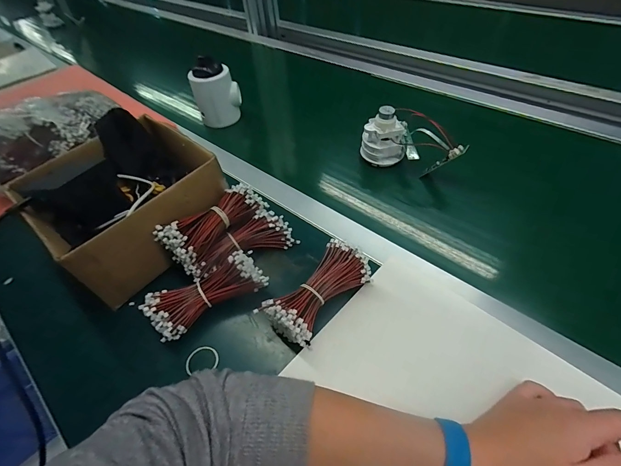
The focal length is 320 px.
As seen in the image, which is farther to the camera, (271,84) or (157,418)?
(271,84)

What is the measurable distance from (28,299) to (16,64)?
0.942 m

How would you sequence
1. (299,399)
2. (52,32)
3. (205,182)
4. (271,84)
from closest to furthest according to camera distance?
1. (299,399)
2. (205,182)
3. (271,84)
4. (52,32)

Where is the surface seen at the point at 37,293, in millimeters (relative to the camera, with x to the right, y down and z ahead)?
(-362, 79, 427)

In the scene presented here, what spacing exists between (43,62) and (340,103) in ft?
3.256

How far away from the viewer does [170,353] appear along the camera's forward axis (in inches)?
14.46

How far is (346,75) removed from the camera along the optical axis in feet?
4.159

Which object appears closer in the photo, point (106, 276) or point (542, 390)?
point (542, 390)

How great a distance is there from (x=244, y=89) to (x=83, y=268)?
3.132 feet

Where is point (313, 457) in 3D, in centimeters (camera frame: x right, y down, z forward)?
(0.2, 18.3, 26.2)

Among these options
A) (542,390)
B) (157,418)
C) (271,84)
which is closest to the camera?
(157,418)

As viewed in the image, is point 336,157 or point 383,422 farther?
point 336,157

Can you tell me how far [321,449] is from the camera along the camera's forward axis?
0.265 meters

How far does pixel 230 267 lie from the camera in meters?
0.360

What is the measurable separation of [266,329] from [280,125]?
1.026 metres

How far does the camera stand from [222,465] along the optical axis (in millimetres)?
234

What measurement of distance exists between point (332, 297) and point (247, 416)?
0.150 m

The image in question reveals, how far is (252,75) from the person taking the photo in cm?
108.5

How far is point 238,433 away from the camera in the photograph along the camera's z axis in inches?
9.47

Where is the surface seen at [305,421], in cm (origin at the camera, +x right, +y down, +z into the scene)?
(-0.4, 14.2, 24.3)

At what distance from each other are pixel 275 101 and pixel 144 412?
1.115m

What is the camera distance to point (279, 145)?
1289 millimetres

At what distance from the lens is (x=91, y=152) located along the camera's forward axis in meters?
0.455
